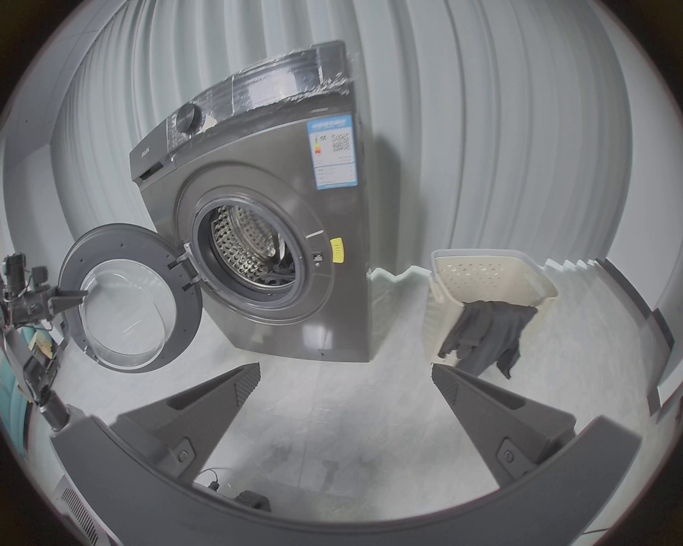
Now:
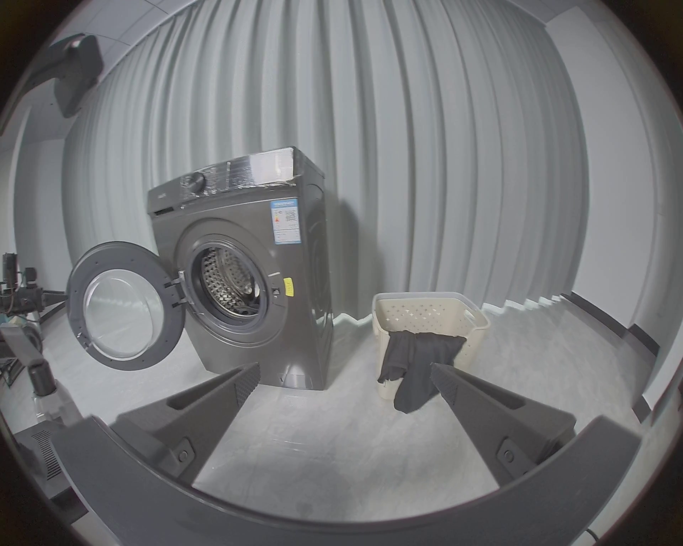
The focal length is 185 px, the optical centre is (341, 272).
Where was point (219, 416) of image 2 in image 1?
on the gripper
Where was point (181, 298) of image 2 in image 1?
[193, 277]
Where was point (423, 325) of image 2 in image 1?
[478, 287]
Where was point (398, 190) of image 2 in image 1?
[447, 124]
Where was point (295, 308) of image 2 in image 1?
[343, 275]
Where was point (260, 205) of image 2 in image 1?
[289, 130]
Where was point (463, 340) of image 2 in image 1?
[534, 311]
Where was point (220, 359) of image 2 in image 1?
[250, 335]
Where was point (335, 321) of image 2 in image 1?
[371, 278]
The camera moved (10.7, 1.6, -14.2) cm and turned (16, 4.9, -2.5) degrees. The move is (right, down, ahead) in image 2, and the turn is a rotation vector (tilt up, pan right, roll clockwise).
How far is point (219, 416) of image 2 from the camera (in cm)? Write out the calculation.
Same point in image 1: it moves with the camera, so can't triangulate
Estimated depth ≈ 5.6 cm
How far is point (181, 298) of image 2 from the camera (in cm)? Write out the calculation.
Same point in image 1: (193, 277)
Lens distortion: too large to triangulate
Estimated depth ≈ 54.1 cm
